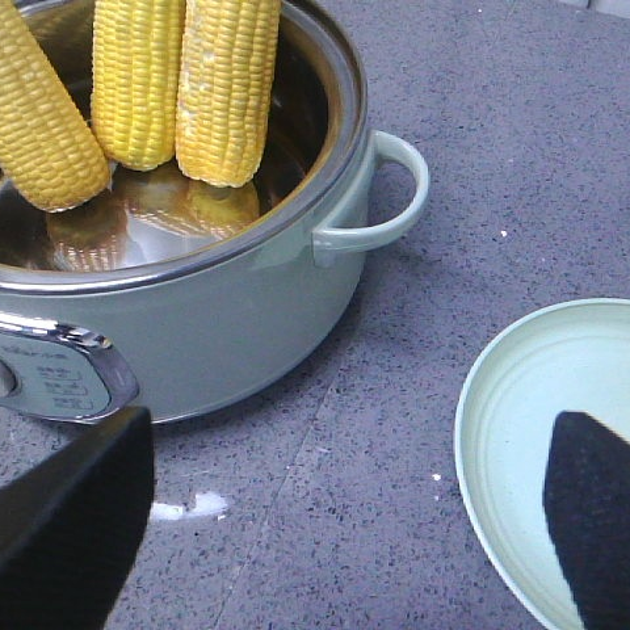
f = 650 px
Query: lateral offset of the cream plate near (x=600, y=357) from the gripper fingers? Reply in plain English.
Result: The side offset from the fingertips to the cream plate near (x=600, y=357) works out to 14.1 centimeters right.
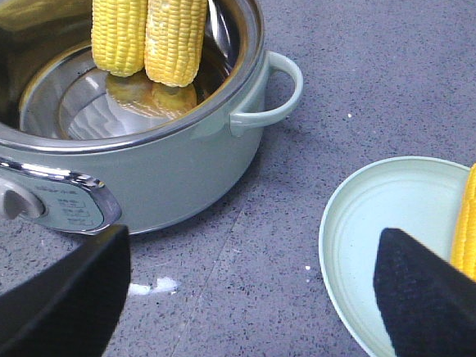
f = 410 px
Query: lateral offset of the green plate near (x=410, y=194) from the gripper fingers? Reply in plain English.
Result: The side offset from the fingertips to the green plate near (x=410, y=194) works out to 14.2 centimeters right.
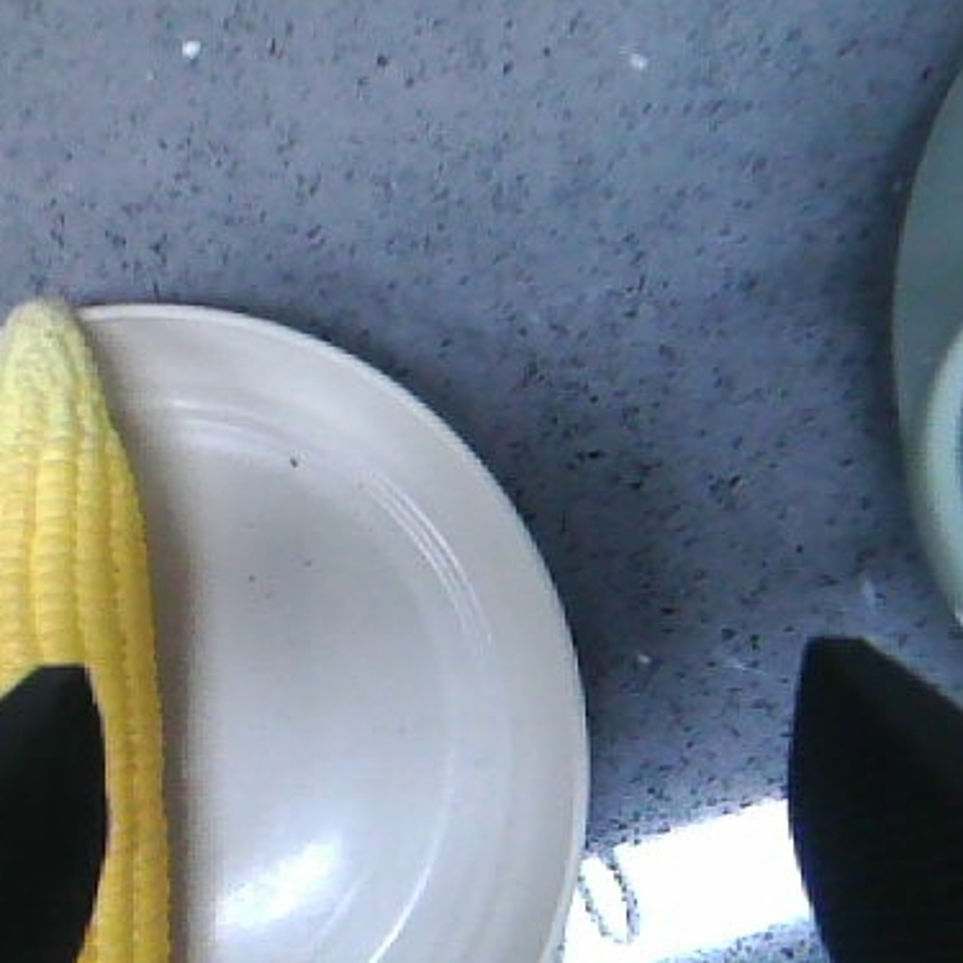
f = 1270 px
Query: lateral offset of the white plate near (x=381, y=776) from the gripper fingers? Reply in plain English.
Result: The side offset from the fingertips to the white plate near (x=381, y=776) works out to 1.2 centimeters left.
